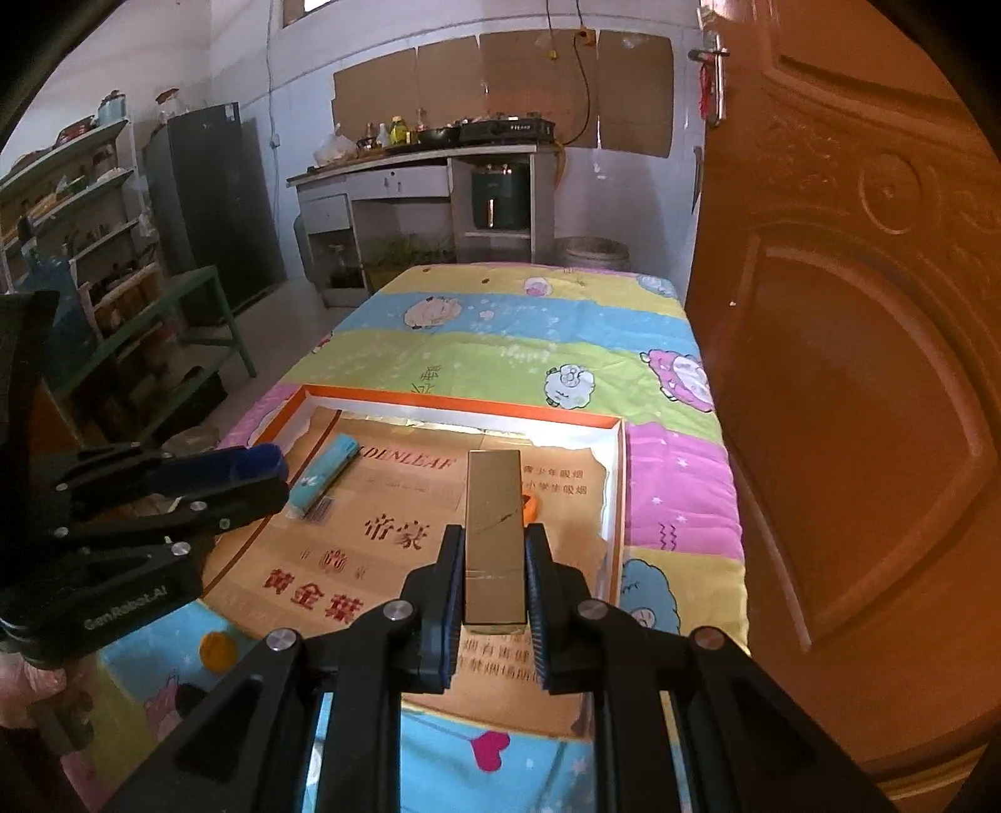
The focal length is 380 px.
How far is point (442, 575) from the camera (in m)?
0.093
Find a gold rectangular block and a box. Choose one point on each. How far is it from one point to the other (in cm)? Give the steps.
Gold rectangular block: pixel (494, 531), depth ~ 11.3 cm
Box: pixel (616, 488), depth ~ 25.3 cm
Offset across the image ~ 8.3 cm
Depth offset = 25.3 - 11.3 = 14.0 cm
Total distance = sqrt(offset across the image**2 + depth offset**2) = sqrt(8.3**2 + 14.0**2) = 16.3 cm
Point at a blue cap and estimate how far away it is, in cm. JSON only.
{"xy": [259, 459], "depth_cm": 16.2}
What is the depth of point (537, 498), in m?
0.273
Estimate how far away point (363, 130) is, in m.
1.526
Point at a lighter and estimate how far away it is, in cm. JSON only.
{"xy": [325, 472], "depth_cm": 28.7}
